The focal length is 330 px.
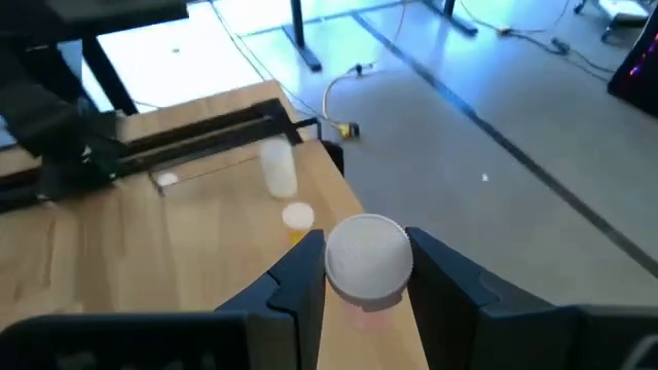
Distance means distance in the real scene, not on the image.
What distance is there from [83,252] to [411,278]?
573 millimetres

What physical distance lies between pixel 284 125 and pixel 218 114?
6.06 inches

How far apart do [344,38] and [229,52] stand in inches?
36.14

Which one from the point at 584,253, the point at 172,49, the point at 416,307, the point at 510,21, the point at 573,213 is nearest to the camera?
the point at 416,307

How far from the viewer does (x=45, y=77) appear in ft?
2.387

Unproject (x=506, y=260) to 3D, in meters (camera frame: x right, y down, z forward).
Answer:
(0.734, 0.324, 1.427)

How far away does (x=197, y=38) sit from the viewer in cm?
269.9

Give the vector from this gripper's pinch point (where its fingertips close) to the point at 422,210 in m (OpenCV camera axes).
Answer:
(0.403, 0.101, 1.491)

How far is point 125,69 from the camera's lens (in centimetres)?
241.7

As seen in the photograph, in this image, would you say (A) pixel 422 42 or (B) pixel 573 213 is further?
(A) pixel 422 42

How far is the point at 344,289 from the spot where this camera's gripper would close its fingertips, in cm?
2.4

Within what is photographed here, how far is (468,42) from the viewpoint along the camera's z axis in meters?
2.626

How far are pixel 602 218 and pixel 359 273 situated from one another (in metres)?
1.940

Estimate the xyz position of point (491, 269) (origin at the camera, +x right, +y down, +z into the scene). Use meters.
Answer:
(0.660, 0.357, 1.401)

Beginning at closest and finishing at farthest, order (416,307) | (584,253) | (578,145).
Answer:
(416,307) < (584,253) < (578,145)

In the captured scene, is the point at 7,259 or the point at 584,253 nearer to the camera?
the point at 7,259

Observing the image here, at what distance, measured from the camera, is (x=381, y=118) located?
6.697 feet

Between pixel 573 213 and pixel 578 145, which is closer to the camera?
pixel 573 213

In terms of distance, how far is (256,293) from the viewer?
65mm

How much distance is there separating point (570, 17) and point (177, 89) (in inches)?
128.78

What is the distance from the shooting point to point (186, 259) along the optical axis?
324 mm

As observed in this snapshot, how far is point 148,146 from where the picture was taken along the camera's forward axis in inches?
24.60

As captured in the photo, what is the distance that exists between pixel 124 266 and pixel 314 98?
6.062 ft

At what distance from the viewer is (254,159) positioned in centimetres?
40.3

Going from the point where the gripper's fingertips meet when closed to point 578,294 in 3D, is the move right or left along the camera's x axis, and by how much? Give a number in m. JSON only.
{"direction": "right", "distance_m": 0.968}

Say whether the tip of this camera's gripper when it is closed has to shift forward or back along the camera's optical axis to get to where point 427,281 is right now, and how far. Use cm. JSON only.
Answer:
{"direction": "back", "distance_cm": 2.8}

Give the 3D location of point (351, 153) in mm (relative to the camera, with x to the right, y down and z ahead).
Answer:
(85, -175, 1850)
